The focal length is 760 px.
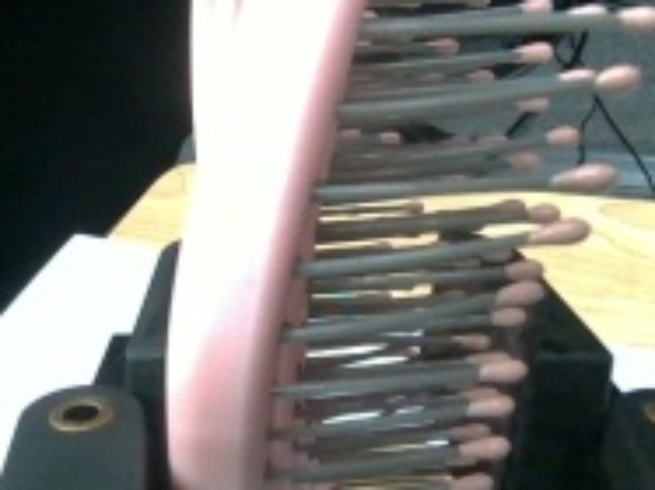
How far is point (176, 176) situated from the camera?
0.552 metres

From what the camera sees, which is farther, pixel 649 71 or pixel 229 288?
pixel 649 71

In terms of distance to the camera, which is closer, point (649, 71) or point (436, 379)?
point (436, 379)

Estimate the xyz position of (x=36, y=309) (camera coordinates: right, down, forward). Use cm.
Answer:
(-18.3, 4.1, 46.2)

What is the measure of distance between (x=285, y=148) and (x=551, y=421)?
0.134ft

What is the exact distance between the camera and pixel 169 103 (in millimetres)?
1387

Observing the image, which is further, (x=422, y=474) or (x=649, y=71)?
(x=649, y=71)

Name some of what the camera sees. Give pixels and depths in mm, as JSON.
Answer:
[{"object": "hairbrush", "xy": [271, 271], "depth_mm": 63}]

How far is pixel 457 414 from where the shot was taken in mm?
77

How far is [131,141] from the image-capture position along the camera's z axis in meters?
1.332

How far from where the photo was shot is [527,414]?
0.079 meters

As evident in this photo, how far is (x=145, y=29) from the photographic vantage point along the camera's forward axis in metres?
1.302

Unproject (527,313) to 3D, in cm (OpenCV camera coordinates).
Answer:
(2.0, 0.7, 8.1)

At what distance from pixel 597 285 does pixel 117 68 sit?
1094 millimetres

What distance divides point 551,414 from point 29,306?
0.443m

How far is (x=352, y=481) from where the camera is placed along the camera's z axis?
0.077 meters

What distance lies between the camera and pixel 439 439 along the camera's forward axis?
0.257 feet
